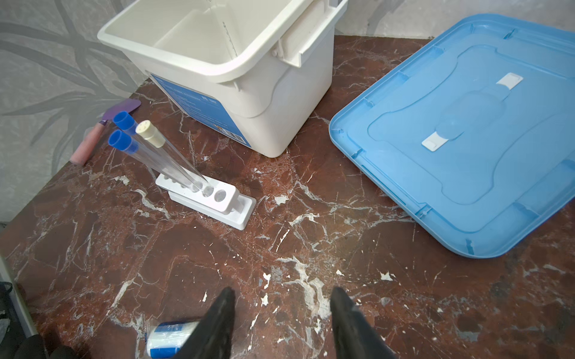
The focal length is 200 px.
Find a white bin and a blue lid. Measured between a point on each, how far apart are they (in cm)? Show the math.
White bin: pixel (238, 59), depth ≈ 17.7 cm
Blue lid: pixel (124, 121), depth ≈ 19.9 cm
Difference in the image plane ≈ 12.5 cm
Depth difference = 19.9 - 17.7 = 2.2 cm
Distance = √(difference in the image plane² + depth difference²) = √(12.5² + 2.2²) = 12.7 cm
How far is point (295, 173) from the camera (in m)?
0.315
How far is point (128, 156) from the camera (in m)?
0.444
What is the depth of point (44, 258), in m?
0.375
